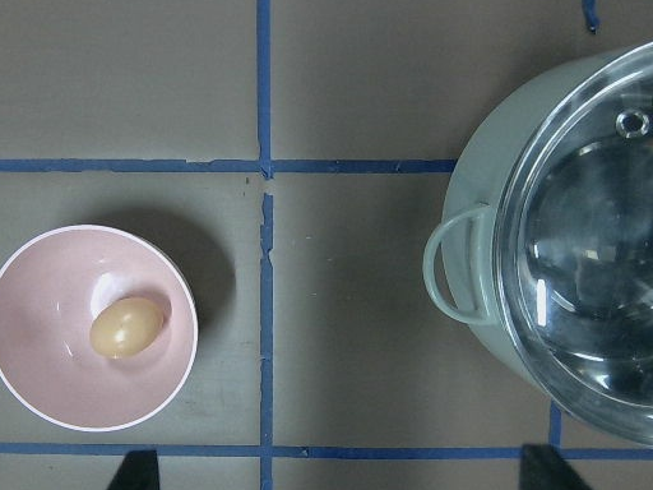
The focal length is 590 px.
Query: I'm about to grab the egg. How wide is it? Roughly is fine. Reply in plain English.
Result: The estimated width of the egg is 0.06 m.
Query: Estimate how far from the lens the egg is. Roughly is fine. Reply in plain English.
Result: Judging by eye, the egg is 0.45 m from the camera.
